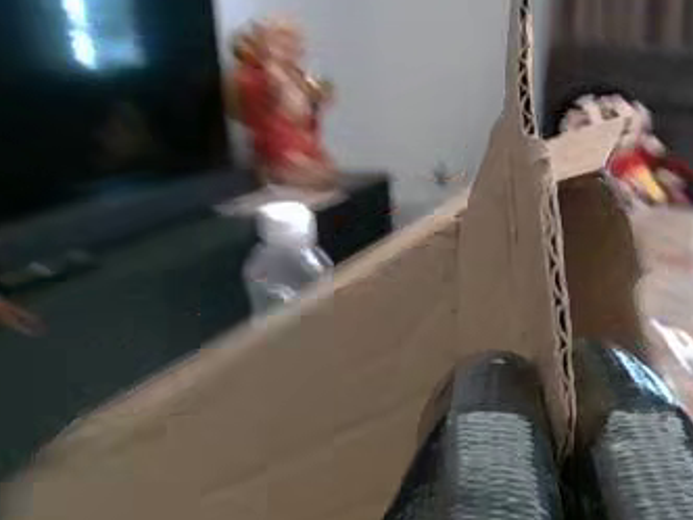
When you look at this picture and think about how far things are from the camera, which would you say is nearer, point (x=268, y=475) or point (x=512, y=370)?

point (x=512, y=370)

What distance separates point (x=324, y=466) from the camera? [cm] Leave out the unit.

14.5

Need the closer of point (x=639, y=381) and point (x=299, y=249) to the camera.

point (x=639, y=381)

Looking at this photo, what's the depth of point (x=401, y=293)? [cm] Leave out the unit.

14.4

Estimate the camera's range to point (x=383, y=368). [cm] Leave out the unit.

14.2

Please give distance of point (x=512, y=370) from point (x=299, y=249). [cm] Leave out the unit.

41.8

